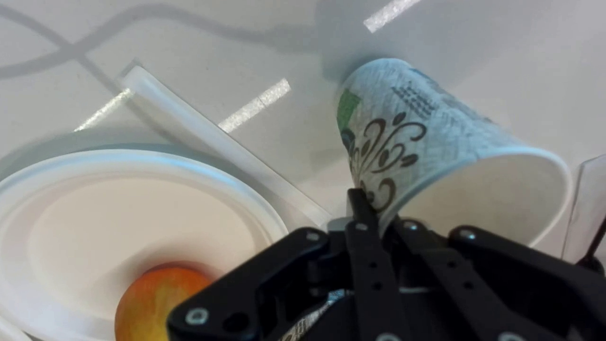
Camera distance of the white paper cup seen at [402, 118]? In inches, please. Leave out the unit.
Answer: 5.9
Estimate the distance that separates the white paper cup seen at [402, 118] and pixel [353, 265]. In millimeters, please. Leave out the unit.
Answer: 77
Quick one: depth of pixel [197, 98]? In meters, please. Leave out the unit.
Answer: 0.210
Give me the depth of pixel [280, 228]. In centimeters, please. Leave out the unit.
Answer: 27.0
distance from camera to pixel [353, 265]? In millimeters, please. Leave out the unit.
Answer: 98
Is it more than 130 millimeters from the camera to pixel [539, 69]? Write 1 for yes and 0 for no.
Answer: 1
